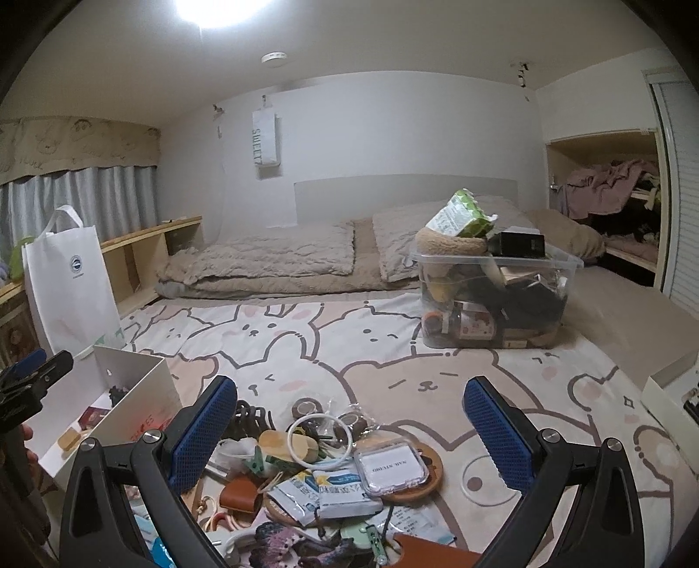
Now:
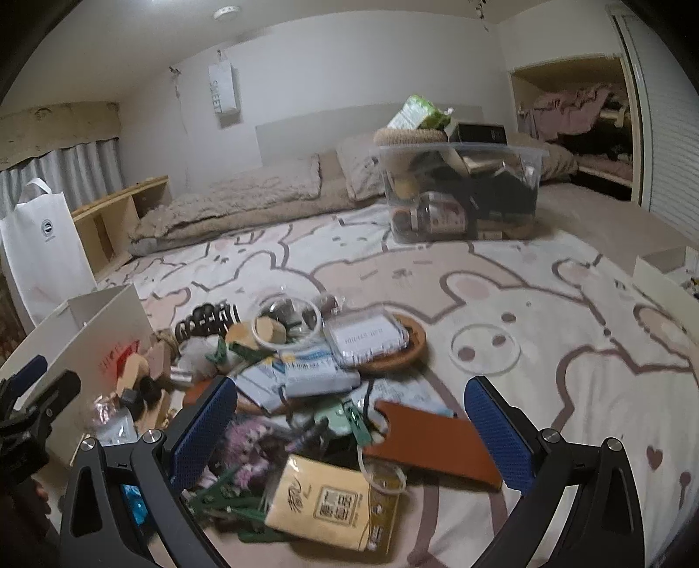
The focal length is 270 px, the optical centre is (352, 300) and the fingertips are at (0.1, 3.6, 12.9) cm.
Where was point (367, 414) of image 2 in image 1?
[385, 536]
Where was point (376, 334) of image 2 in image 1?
[400, 465]
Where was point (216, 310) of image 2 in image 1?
[251, 411]
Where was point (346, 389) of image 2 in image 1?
[370, 514]
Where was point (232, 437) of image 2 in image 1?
[271, 542]
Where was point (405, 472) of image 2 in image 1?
out of view
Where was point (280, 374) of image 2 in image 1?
[313, 491]
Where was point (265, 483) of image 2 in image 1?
out of view
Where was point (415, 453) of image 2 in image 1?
out of view
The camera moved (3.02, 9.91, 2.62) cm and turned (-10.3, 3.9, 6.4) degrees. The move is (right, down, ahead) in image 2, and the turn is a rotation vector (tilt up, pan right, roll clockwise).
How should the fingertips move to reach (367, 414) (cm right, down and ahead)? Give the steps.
Match in image 1: (385, 536)
Lens distortion: too large to triangulate
Depth ≈ 19.7 cm
Right of the camera ≈ 1.2 cm
Down from the camera ≈ 8.9 cm
From the fingertips = (right, down, depth) − fingertips = (1.2, 8.9, 19.7) − (0.1, 3.6, 12.9) = (1.1, 5.3, 6.8) cm
Would the fingertips close on that exact spot? no
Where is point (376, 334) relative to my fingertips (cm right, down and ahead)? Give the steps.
Match in image 1: (400, 465)
Lens distortion: too large to triangulate
Depth ≈ 26.1 cm
Right of the camera = (x − centre x) × depth ÷ focal length = (376 − 352) × 26.1 ÷ 270 = 2.3 cm
Down from the camera = (y − centre y) × depth ÷ focal length = (334 − 300) × 26.1 ÷ 270 = 3.3 cm
From the fingertips = (right, down, depth) − fingertips = (2.3, 3.3, 26.1) − (0.1, 3.6, 12.9) = (2.2, -0.3, 13.2) cm
Would the fingertips close on that exact spot? no
